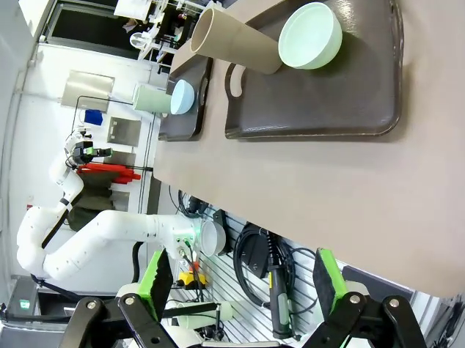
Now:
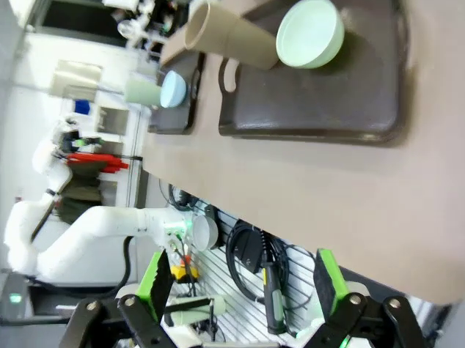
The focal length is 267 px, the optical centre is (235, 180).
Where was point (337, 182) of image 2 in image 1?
[339, 180]
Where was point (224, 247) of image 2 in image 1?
[231, 253]
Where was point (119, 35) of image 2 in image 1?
[131, 47]
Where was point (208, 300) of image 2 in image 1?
[215, 305]
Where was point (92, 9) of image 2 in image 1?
[102, 20]
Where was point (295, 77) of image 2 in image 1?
[298, 80]
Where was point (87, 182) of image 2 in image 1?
[99, 192]
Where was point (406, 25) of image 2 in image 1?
[400, 22]
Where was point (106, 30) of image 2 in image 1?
[118, 42]
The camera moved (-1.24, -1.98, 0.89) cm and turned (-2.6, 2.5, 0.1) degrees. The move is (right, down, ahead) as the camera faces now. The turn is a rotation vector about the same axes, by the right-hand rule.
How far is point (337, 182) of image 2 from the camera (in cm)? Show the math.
In image 1: (339, 180)
Lens distortion: too large to triangulate
Estimated depth ≈ 34.8 cm
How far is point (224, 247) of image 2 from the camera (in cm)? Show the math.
In image 1: (231, 253)
Lens distortion: small
Corrected for the turn = (231, 253) rotated by (2.6, -2.5, -0.1) degrees = (220, 240)
Parallax in y = 240 − 247 = -7 px, too small to triangulate
Estimated depth ≈ 82.4 cm
